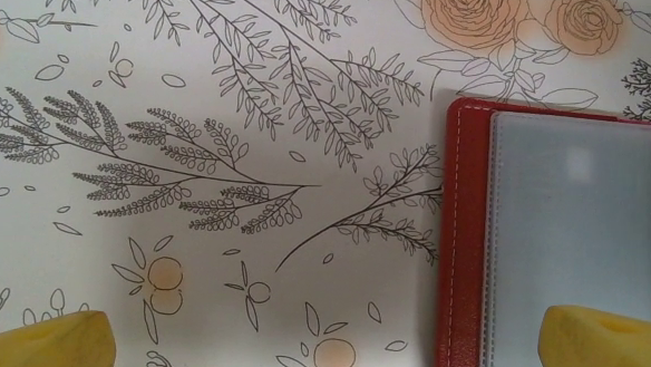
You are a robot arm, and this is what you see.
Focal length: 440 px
- the wallet seen at (559,195) lateral offset: Right 7.4 cm.
- up-down alignment to the wallet seen at (559,195), tool frame: Up 0.4 cm.
